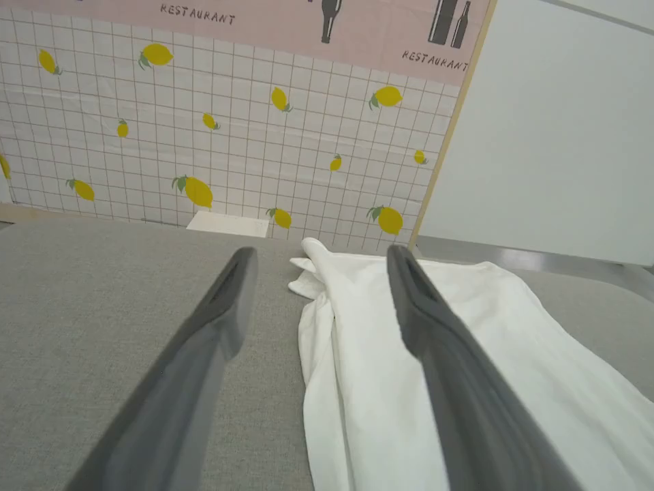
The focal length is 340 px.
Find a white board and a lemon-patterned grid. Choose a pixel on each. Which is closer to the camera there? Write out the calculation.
White board: at (603, 121), depth: about 108.9 cm
Lemon-patterned grid: at (216, 130), depth: about 92.1 cm
Depths: 92.1 < 108.9
Closer to the camera: lemon-patterned grid
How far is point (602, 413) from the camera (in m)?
0.32
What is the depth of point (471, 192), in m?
1.20
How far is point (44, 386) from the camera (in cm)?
26.4
